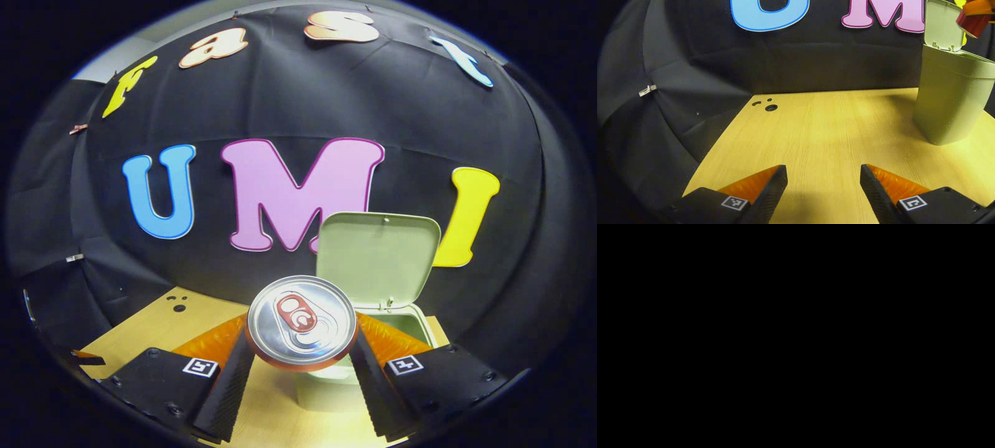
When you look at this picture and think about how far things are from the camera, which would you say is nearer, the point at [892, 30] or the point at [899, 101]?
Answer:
The point at [892, 30]
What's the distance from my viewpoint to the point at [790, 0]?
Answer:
Approx. 38.6 centimetres
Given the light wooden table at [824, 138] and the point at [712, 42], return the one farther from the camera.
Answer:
The point at [712, 42]
